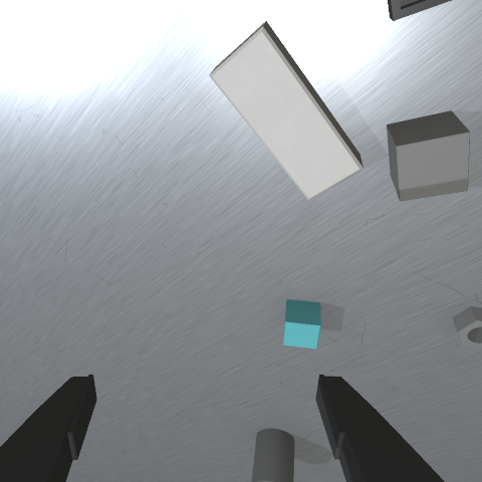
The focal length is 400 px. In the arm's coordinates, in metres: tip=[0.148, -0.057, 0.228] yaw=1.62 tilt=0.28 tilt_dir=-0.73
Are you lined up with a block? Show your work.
Block: at (286, 112)
Where the gripper would land: (259, 158)
Error right in the image ≈ 0.013 m
Error up in the image ≈ 0.036 m
Image right, in the arm's axes = (cos(yaw), sin(yaw)) = (cos(1.62), sin(1.62)) = (-0.049, 0.999)
Image up, in the arm's axes = (-sin(yaw), cos(yaw)) = (-0.999, -0.049)
Move = error right × image right + error up × image up = 0.013 × (-0.049, 0.999) + 0.036 × (-0.999, -0.049) = (-0.037, 0.011) m
Target = tip + move = (0.148, -0.057) + (-0.037, 0.011) = (0.111, -0.046) m
Distance to move = √((-0.037)² + 0.011²) = 0.039 m
Lined up (within 0.02 m)? 0.039 ≥ 0.02, so no
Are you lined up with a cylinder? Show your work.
Cylinder: at (273, 456)
Where the gripper would land: (259, 158)
Error right in the image ≈ 0.040 m
Error up in the image ≈ -0.296 m
Image right, in the arm's axes = (cos(yaw), sin(yaw)) = (cos(1.62), sin(1.62)) = (-0.049, 0.999)
Image up, in the arm's axes = (-sin(yaw), cos(yaw)) = (-0.999, -0.049)
Move = error right × image right + error up × image up = 0.040 × (-0.049, 0.999) + (-0.296) × (-0.999, -0.049) = (0.294, 0.054) m
Target = tip + move = (0.148, -0.057) + (0.294, 0.054) = (0.442, -0.003) m
Distance to move = √(0.294² + 0.054²) = 0.299 m
Lined up (within 0.02 m)? 0.299 ≥ 0.02, so no
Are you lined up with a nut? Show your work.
Nut: at (478, 334)
Where the gripper would land: (259, 158)
Error right in the image ≈ 0.165 m
Error up in the image ≈ -0.115 m
Image right, in the arm's axes = (cos(yaw), sin(yaw)) = (cos(1.62), sin(1.62)) = (-0.049, 0.999)
Image up, in the arm's axes = (-sin(yaw), cos(yaw)) = (-0.999, -0.049)
Move = error right × image right + error up × image up = 0.165 × (-0.049, 0.999) + (-0.115) × (-0.999, -0.049) = (0.107, 0.170) m
Target = tip + move = (0.148, -0.057) + (0.107, 0.170) = (0.255, 0.113) m
Distance to move = √(0.107² + 0.170²) = 0.201 m
Lined up (within 0.02 m)? 0.201 ≥ 0.02, so no
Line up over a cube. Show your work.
Cube: at (302, 323)
Where the gripper would land: (259, 158)
Error right in the image ≈ 0.043 m
Error up in the image ≈ -0.111 m
Image right, in the arm's axes = (cos(yaw), sin(yaw)) = (cos(1.62), sin(1.62)) = (-0.049, 0.999)
Image up, in the arm's axes = (-sin(yaw), cos(yaw)) = (-0.999, -0.049)
Move = error right × image right + error up × image up = 0.043 × (-0.049, 0.999) + (-0.111) × (-0.999, -0.049) = (0.109, 0.048) m
Target = tip + move = (0.148, -0.057) + (0.109, 0.048) = (0.257, -0.009) m
Distance to move = √(0.109² + 0.048²) = 0.119 m
Lined up already (within 0.02 m)? 0.119 ≥ 0.02, so no
